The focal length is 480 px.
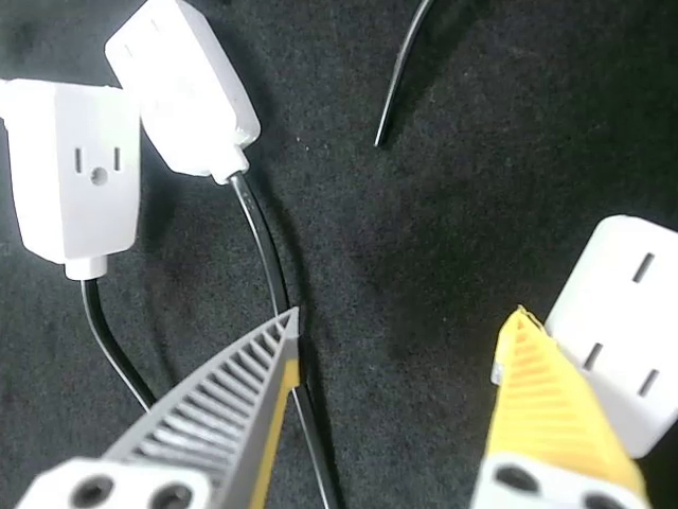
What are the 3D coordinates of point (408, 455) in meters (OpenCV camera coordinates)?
(0.025, 0.065, 0.152)

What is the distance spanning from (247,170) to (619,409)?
0.393 ft

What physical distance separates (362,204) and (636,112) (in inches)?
2.95

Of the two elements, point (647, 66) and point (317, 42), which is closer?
point (647, 66)

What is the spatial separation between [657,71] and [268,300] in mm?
126

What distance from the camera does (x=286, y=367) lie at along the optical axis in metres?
0.113

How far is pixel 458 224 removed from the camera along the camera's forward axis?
13.9 centimetres

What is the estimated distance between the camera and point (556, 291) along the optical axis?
0.435 ft

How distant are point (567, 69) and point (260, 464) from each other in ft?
0.397

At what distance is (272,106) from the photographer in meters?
0.152

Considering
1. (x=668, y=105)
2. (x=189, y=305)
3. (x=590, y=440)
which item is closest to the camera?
(x=590, y=440)

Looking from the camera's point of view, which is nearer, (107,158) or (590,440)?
(590,440)

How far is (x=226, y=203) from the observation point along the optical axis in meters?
0.161

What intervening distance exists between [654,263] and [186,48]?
136 millimetres

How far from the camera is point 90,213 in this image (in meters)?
0.158

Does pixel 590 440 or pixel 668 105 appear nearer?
pixel 590 440

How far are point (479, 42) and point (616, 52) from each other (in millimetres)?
34

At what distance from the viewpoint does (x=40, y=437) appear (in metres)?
0.205

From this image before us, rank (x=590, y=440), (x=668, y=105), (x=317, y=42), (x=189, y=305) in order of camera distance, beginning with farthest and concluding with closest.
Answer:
(x=189, y=305), (x=317, y=42), (x=668, y=105), (x=590, y=440)

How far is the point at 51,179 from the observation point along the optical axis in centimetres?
14.9

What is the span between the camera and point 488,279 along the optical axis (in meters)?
0.138

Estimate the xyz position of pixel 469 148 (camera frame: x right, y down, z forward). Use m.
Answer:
(0.040, -0.028, 0.136)

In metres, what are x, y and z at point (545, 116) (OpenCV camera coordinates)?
(0.058, -0.035, 0.129)
